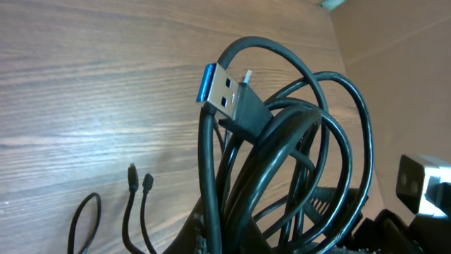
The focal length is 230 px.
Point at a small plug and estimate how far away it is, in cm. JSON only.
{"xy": [148, 183], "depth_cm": 38.2}
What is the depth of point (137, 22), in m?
0.43
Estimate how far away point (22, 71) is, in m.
0.33
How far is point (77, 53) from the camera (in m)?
0.37
